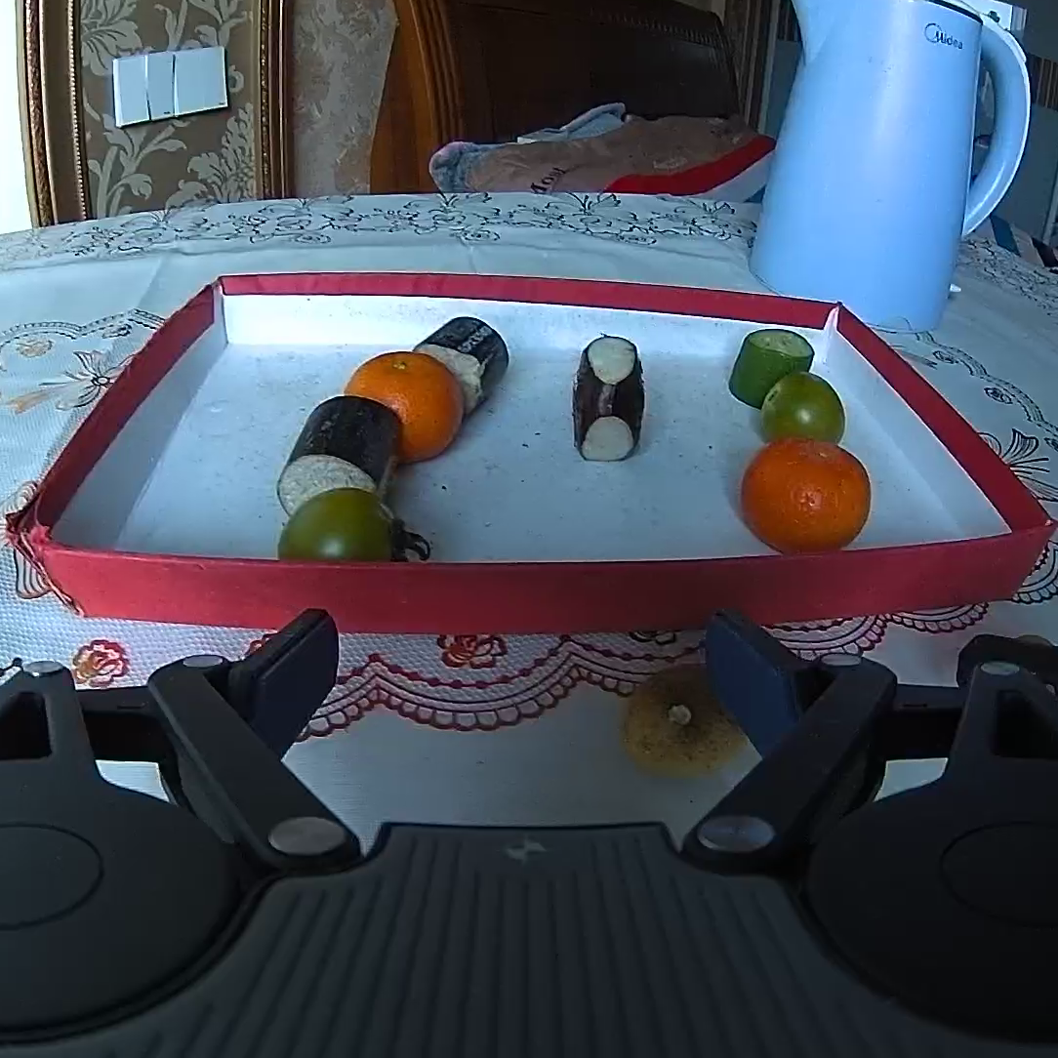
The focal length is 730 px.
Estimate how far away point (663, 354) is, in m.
0.35
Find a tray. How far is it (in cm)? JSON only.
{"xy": [153, 516], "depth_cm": 22.5}
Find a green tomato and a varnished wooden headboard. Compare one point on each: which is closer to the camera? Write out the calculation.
Green tomato: pixel (344, 525), depth ≈ 18.4 cm
Varnished wooden headboard: pixel (507, 45), depth ≈ 127.2 cm
Depths: 18.4 < 127.2
Closer: green tomato
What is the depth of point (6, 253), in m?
0.47
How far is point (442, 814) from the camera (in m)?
0.15
